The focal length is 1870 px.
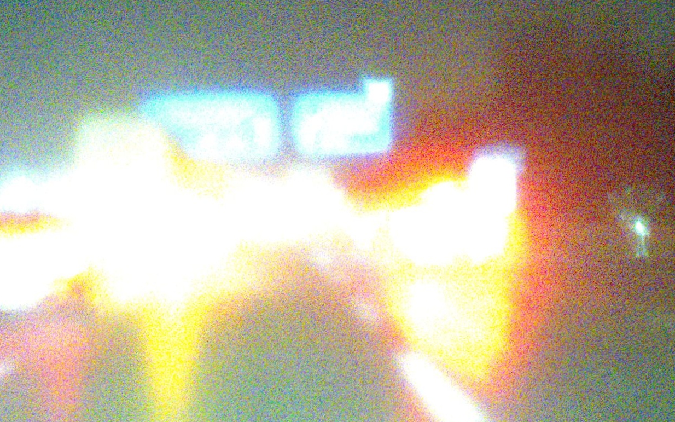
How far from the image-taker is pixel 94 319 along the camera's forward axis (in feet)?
71.0

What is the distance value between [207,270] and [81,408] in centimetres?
2599

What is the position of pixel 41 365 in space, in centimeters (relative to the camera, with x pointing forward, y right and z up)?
(1684, -267, -139)

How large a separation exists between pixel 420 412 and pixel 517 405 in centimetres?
71

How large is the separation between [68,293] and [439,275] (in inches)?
717

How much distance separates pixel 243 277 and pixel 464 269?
4708 mm

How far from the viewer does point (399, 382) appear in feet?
52.2

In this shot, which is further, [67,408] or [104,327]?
[104,327]

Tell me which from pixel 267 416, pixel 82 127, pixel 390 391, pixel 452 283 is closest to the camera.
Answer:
pixel 267 416

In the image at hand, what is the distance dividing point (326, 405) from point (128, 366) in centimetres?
404

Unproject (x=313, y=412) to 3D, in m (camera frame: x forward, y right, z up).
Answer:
(13.41, -0.17, -1.44)

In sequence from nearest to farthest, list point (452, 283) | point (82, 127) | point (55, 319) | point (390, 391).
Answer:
1. point (390, 391)
2. point (55, 319)
3. point (452, 283)
4. point (82, 127)

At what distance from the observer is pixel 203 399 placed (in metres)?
14.1

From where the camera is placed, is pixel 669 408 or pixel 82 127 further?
pixel 82 127

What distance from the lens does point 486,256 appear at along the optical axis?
1526 inches

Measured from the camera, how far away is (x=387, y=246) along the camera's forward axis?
70.6 m

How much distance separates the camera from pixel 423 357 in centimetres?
1819

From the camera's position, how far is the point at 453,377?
630 inches

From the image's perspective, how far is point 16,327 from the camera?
20.9m

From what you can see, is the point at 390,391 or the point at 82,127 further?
the point at 82,127

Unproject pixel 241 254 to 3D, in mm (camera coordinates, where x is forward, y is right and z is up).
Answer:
(39529, -2021, -919)

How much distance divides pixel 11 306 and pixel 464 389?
7.39 meters

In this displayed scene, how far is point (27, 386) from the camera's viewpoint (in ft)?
49.7
